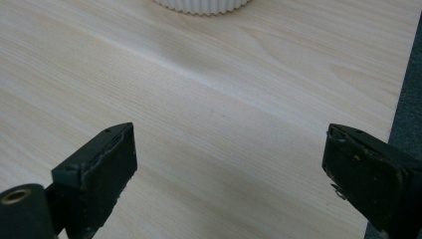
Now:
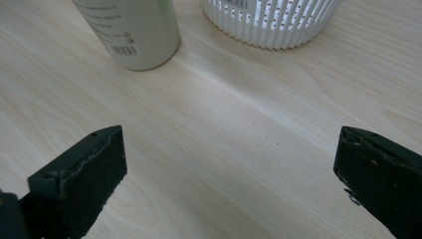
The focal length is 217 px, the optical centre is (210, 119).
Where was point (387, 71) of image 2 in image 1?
[331, 24]
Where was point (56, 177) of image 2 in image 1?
on the gripper
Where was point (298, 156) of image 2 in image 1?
[246, 126]
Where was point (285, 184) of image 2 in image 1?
[234, 157]
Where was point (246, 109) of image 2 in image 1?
[187, 83]
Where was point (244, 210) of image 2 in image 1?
[193, 191]
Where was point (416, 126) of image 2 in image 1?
[362, 77]
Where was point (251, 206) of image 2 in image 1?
[200, 186]
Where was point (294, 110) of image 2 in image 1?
[238, 77]
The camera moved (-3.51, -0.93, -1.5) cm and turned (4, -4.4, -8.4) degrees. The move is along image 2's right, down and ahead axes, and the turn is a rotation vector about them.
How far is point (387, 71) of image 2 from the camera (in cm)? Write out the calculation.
Match in image 1: (331, 24)
Lens distortion: small
Without the rotation = (331, 24) rotated by (-4, 4.4, 8.4) degrees = (362, 57)
Parallax in x = 362 - 387 = -25 px
Pixels from centre = 362 - 210 = 152 px
Depth = (focal length * move right - pixels from centre * move ahead) / parallax = (217 * (-3.51) - 152 * (-1.5)) / (-25) = (-761.67 - (-228)) / (-25) = -533.67 / (-25) = 21.3 cm
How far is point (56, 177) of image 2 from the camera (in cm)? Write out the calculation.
Match in image 1: it moves with the camera, so can't triangulate
Depth by eye: about 5.5 cm
